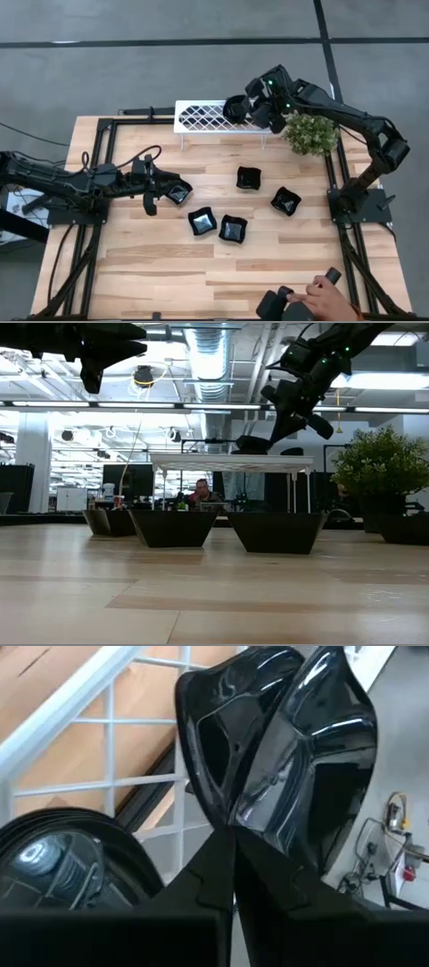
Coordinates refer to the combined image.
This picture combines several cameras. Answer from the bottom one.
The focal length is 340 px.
> How far forward must the end effector still travel before its fingertips come level with the plate at x=277, y=748? (Unit: metres) A rough figure will do. Reply in plain English.
About 0.03 metres along the axis.
> How far to the side of the end effector does the plate at x=277, y=748 lie? (Unit: metres) A rough figure will do. Reply in plain English.
Estimate: 0.02 metres to the right.
> Vertical misalignment, gripper frame, to the plate at x=277, y=748: how much and which way? (Unit: metres) A rough figure will do. Reply in plain English.
Shift 0.02 metres up to line up.
